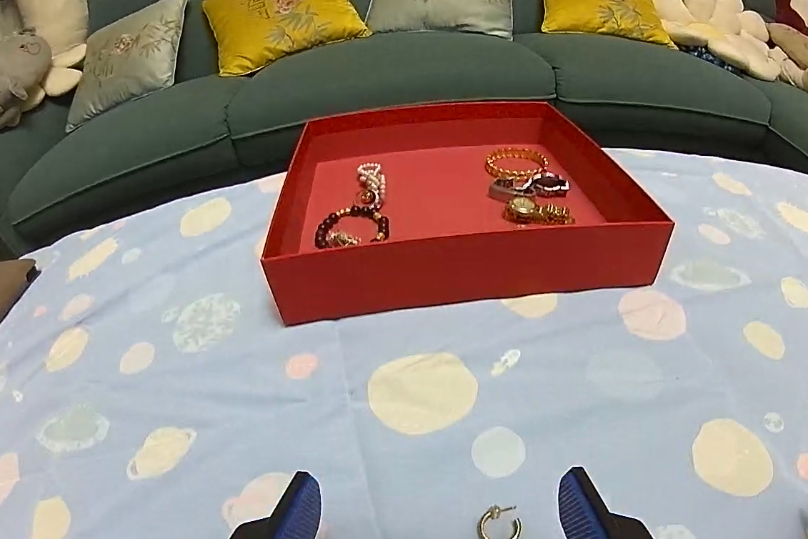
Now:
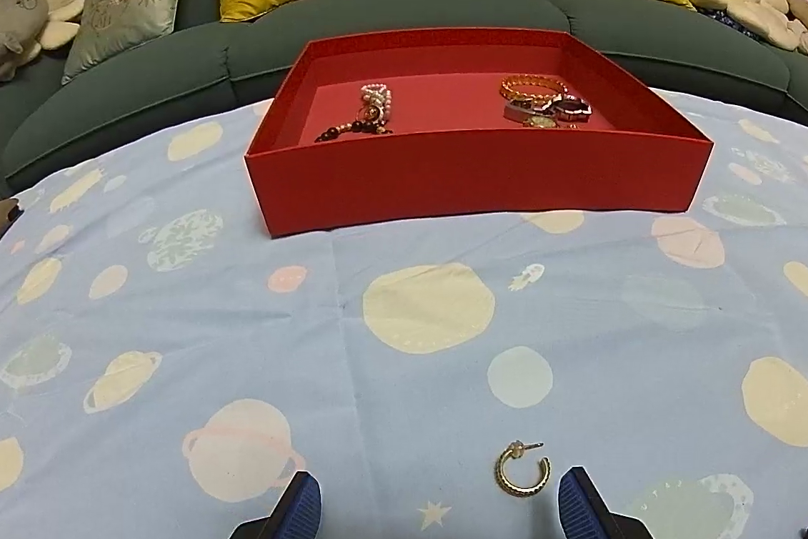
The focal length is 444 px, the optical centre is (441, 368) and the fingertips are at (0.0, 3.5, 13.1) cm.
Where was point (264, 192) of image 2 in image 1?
[278, 288]
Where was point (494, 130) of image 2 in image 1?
[477, 233]
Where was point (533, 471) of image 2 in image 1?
[507, 529]
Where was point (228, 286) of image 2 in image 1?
[250, 370]
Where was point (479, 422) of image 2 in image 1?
[464, 490]
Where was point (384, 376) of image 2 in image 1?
[387, 453]
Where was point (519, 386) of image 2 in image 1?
[497, 459]
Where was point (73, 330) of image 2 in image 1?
[107, 402]
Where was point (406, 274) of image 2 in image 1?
[404, 363]
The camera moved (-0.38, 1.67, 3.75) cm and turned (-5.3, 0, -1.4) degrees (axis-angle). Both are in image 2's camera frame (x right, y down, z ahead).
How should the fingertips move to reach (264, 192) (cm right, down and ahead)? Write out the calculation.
Same point in image 1: (278, 288)
Lens distortion: too large to triangulate
Estimated depth ≈ 18.6 cm
Right of the camera ≈ -8.3 cm
Down from the camera ≈ -8.3 cm
From the fingertips = (right, down, depth) - fingertips = (-8.3, -8.3, 18.6) - (0.0, 3.5, 13.1) = (-8.3, -11.8, 5.5) cm
Would the fingertips close on that exact spot? no
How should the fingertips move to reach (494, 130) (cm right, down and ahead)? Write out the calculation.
Same point in image 1: (477, 233)
Lens distortion: too large to triangulate
Estimated depth ≈ 17.5 cm
Right of the camera ≈ 2.3 cm
Down from the camera ≈ -10.5 cm
From the fingertips = (right, down, depth) - fingertips = (2.3, -10.5, 17.5) - (0.0, 3.5, 13.1) = (2.3, -14.0, 4.4) cm
Would the fingertips close on that exact spot? no
